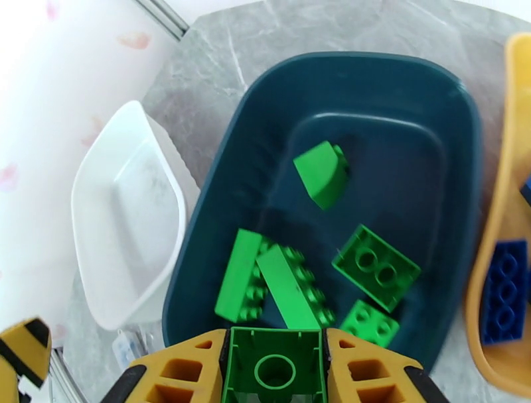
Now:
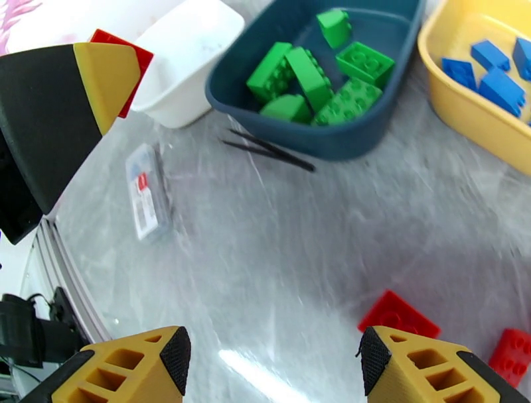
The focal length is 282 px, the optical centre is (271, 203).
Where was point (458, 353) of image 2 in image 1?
on the gripper
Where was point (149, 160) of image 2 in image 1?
[135, 355]
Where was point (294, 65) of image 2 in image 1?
[271, 287]
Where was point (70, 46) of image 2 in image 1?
moved
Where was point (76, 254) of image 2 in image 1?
out of view
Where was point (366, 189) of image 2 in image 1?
out of view
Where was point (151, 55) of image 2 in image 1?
moved
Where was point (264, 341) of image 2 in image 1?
out of view
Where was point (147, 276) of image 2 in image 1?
out of view
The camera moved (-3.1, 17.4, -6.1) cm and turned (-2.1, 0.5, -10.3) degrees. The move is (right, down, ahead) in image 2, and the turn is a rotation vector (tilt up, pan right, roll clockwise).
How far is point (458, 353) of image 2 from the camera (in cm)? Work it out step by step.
Match in image 1: it moves with the camera, so can't triangulate
Depth by eye ~ 6.0 cm
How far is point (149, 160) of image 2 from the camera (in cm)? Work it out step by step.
Match in image 1: (135, 355)
Lens distortion: too large to triangulate
Depth by eye ~ 29.9 cm
